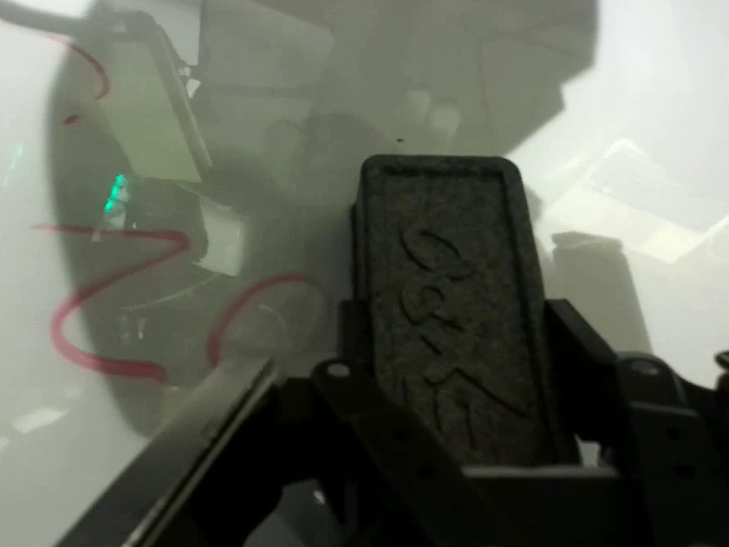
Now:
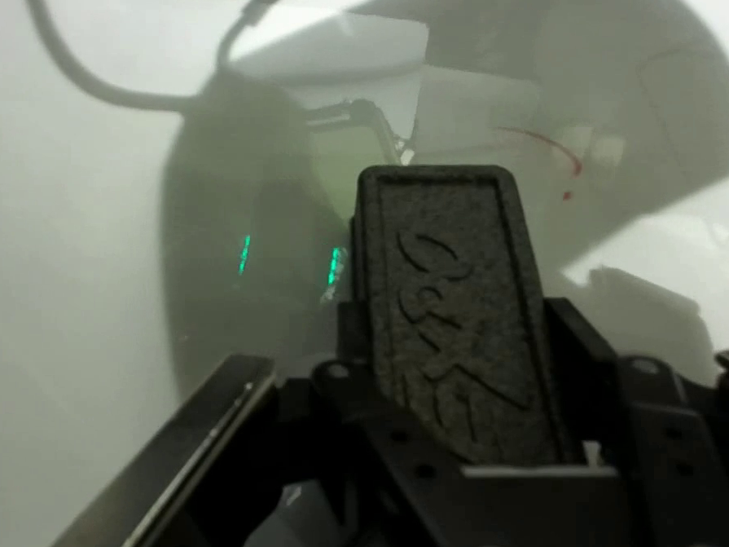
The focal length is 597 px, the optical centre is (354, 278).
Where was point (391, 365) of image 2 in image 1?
moved
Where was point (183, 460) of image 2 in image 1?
on the gripper
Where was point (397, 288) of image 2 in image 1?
moved
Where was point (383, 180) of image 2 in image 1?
moved
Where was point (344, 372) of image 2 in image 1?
on the gripper
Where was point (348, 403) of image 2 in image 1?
on the gripper
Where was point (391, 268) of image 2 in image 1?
moved
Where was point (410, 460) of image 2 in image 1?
on the gripper
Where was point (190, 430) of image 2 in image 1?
on the gripper
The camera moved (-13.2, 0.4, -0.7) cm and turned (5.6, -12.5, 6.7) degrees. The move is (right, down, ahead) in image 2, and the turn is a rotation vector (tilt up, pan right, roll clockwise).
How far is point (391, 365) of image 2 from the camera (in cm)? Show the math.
In image 1: it moved, so can't triangulate
Depth ≈ 14.3 cm
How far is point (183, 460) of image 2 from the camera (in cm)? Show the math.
In image 1: it moves with the camera, so can't triangulate
Depth ≈ 9.5 cm
